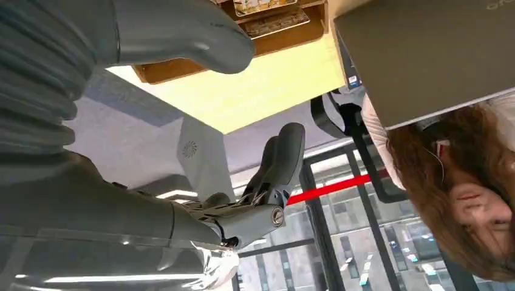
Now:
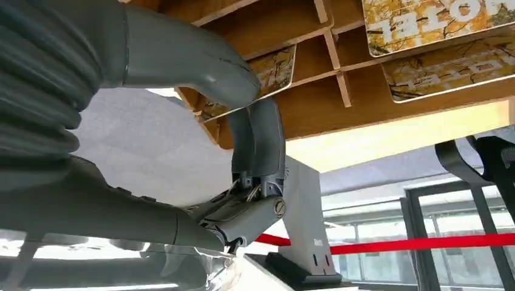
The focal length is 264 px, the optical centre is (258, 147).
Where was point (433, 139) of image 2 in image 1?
[303, 97]
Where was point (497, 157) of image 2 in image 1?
[353, 118]
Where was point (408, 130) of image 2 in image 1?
[285, 90]
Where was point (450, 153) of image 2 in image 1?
[320, 114]
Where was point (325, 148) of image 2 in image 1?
[226, 109]
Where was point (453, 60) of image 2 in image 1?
[276, 20]
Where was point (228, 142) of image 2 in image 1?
[153, 78]
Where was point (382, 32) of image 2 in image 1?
[241, 3]
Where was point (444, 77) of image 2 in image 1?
[271, 27]
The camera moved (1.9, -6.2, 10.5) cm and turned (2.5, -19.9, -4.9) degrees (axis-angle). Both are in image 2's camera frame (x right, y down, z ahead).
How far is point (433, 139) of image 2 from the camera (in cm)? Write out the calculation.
Match in image 1: (303, 97)
Lens distortion: small
Corrected for the turn = (303, 97) rotated by (-2.5, 19.9, 4.9) degrees = (411, 112)
Disparity in y = 112 - 139 = -27 px
Pixels from centre = 112 - 147 = -35 px
Depth = (focal length * move down - pixels from centre * move ahead) / disparity = (264 * (-6.2) - (-35) * 10.5) / (-27) = (-1636.8 - (-367.5)) / (-27) = -1269.3 / (-27) = 47.0 cm
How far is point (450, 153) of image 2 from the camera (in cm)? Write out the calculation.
Match in image 1: (320, 114)
Lens distortion: small
Corrected for the turn = (320, 114) rotated by (-2.5, 19.9, 4.9) degrees = (432, 132)
Disparity in y = 132 - 153 = -21 px
Pixels from centre = 132 - 147 = -15 px
Depth = (focal length * move down - pixels from centre * move ahead) / disparity = (264 * (-6.2) - (-15) * 10.5) / (-21) = (-1636.8 - (-157.5)) / (-21) = -1479.3 / (-21) = 70.4 cm
